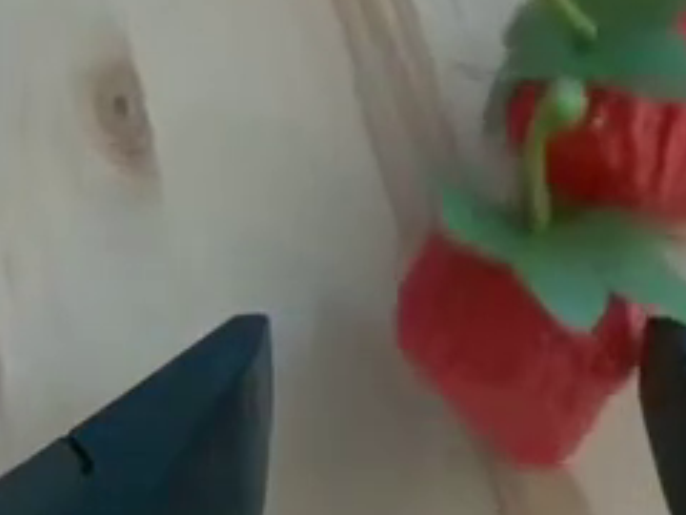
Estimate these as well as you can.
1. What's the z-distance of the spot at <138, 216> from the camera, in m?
0.136 m
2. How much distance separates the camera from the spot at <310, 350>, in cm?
13.3 cm
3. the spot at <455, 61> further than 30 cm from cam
nope
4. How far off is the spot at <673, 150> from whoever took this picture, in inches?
4.2 in
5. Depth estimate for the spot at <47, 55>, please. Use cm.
13.9 cm
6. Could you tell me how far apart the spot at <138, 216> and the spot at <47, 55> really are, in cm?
2.8 cm
